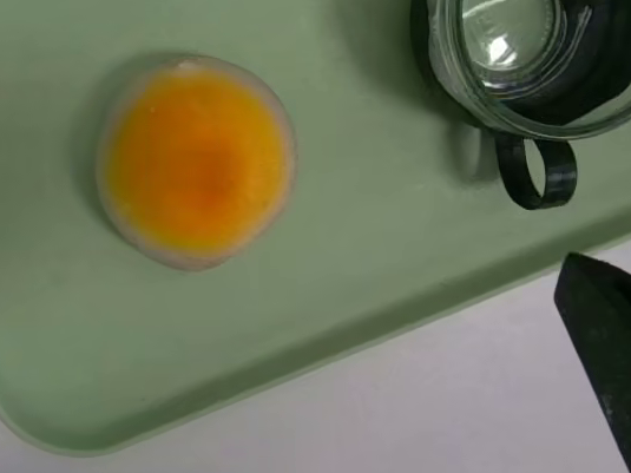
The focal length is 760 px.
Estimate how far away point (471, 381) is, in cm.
29.5
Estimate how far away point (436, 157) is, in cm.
27.0
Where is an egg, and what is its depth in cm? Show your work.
Position in the image: (197, 151)
Opposite edges: (133, 243), (259, 80)
Size in pixels = sqrt((259 - 133)^2 + (243 - 80)^2) = 206 px
Physical size: about 6.5 cm
Depth = focal length * physical size / size in pixels = 760 * 6.5 / 206 = 24.0 cm
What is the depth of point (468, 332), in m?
0.290
